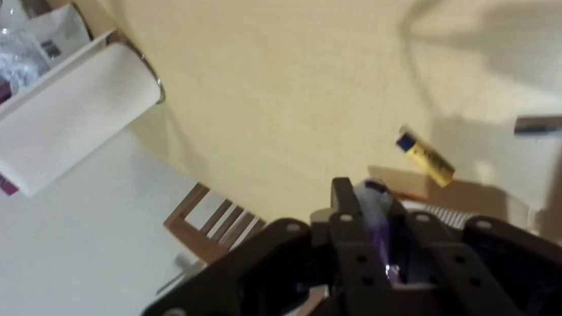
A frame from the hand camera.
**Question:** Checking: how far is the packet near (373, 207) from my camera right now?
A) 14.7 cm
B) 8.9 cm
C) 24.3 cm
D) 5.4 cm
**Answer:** A)

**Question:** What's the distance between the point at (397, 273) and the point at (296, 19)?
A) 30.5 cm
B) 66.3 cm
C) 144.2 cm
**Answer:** A)

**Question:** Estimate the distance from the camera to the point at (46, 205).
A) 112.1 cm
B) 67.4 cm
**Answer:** A)

